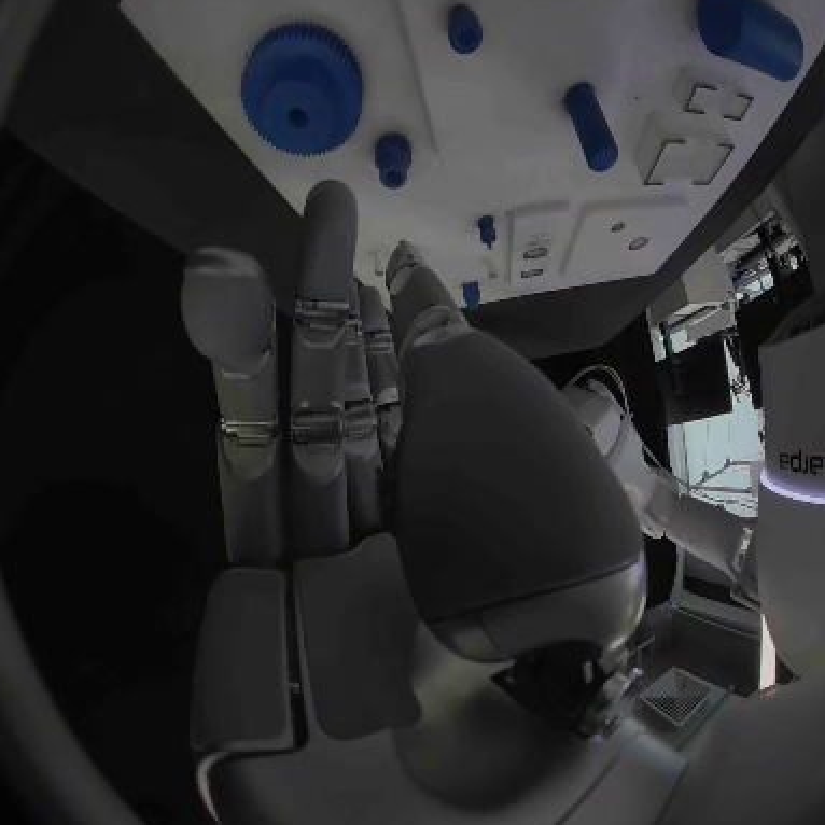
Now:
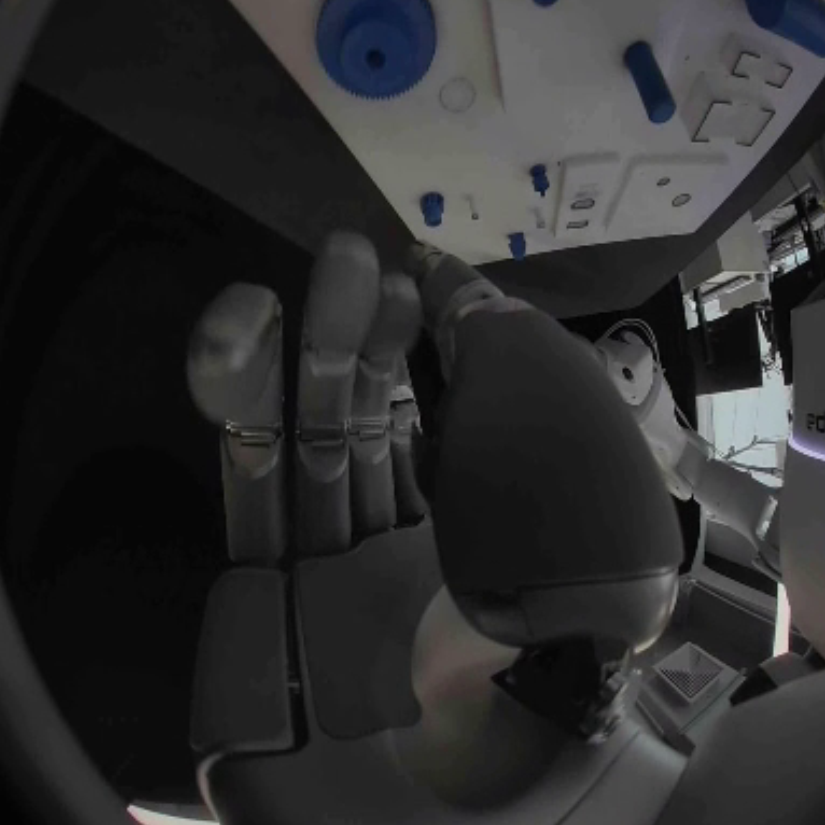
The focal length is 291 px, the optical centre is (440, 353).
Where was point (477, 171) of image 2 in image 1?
[421, 224]
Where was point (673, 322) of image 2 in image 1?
[640, 357]
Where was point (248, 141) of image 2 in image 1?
[191, 194]
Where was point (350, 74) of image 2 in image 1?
[275, 134]
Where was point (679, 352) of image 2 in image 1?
[648, 386]
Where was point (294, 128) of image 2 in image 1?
[234, 183]
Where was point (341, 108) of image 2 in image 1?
[276, 165]
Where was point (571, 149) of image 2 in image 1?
[519, 199]
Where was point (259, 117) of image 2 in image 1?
[199, 171]
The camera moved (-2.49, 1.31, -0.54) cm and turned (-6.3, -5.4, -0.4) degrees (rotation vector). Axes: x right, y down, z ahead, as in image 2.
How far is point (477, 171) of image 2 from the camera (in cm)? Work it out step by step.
Same point in image 1: (421, 224)
Lens distortion: too large to triangulate
Depth by eye ≈ 22.8 cm
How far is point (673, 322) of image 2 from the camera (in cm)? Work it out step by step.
Same point in image 1: (640, 357)
Lens distortion: too large to triangulate
Depth by eye ≈ 126.1 cm
